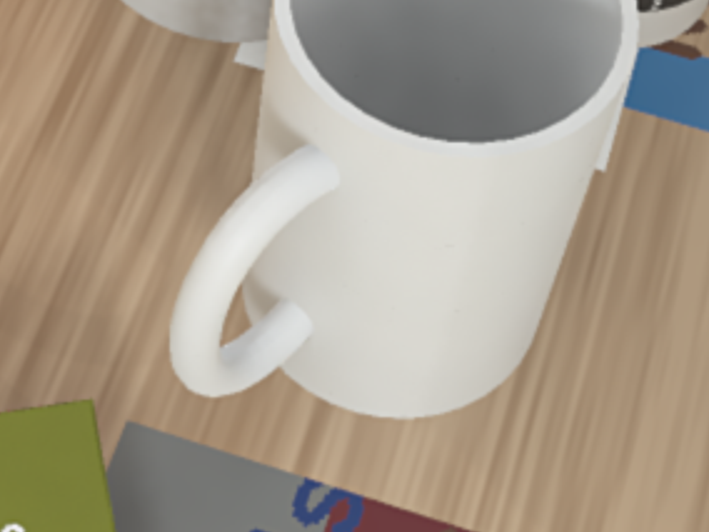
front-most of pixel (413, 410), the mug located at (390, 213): mug located at (390, 213)
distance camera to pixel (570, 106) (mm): 442
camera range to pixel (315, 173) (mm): 393
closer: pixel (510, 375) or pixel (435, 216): pixel (435, 216)
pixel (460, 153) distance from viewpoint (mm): 381
